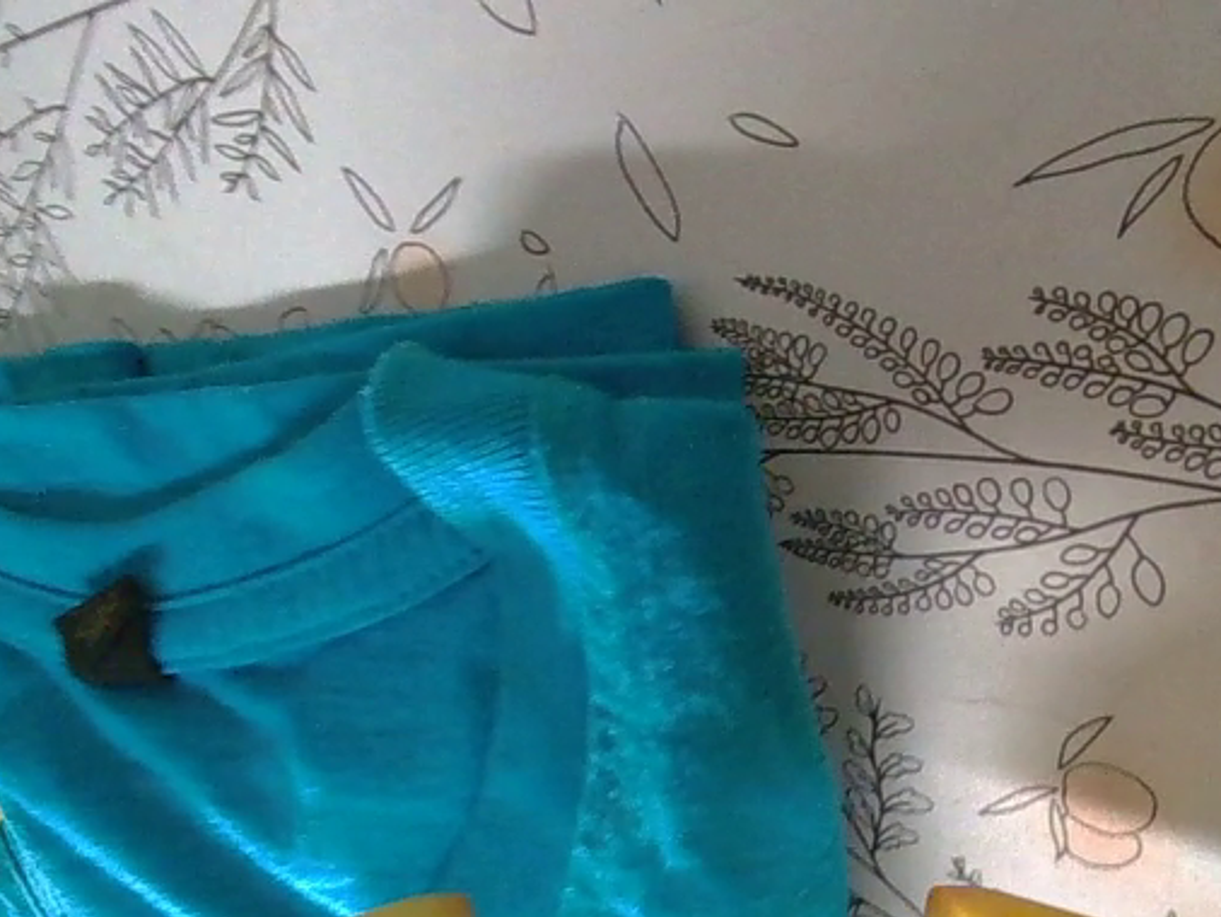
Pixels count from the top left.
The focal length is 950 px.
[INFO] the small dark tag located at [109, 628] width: 13 millimetres
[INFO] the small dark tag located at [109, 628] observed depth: 131 millimetres
